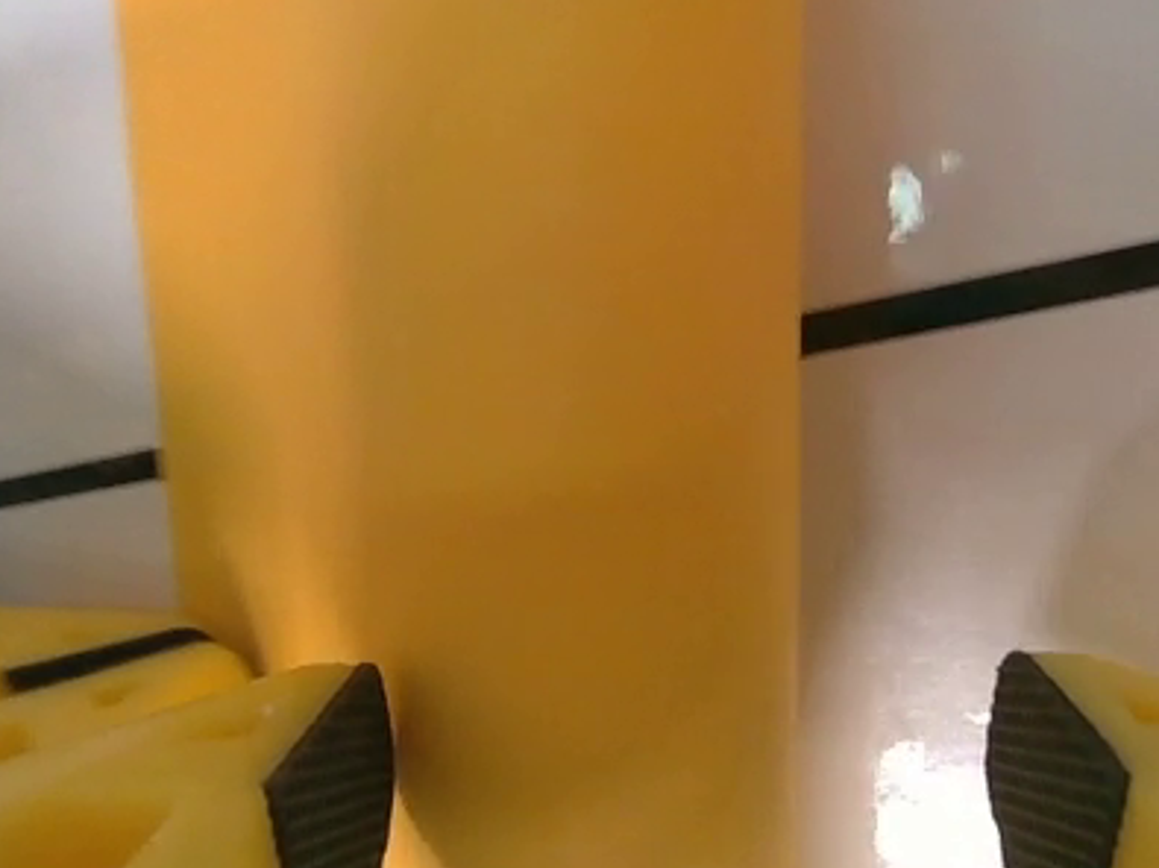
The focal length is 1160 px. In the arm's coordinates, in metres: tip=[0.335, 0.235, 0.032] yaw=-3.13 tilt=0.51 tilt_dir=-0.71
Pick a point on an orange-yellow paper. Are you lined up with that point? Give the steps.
Orange-yellow paper: at (506, 21)
Going straight down, the gripper lands at: (771, 620)
Error right in the image: about -0.017 m
Error up in the image: about 0.056 m
Image right, in the arm's axes = (cos(yaw), sin(yaw)) = (cos(-3.13), sin(-3.13)) = (-1.000, -0.012)
Image up, in the arm's axes = (-sin(yaw), cos(yaw)) = (0.012, -1.000)
Move = error right * image right + error up * image up = -0.017 * (-1.000, -0.012) + 0.056 * (0.012, -1.000) = (0.018, -0.056) m
Goal = tip + move = (0.335, 0.235) + (0.018, -0.056) = (0.353, 0.179) m
Length of the move = sqrt(0.018^2 + (-0.056)^2) = 0.059 m
Lined up (within 0.02 m)? 0.059 >= 0.02, so no
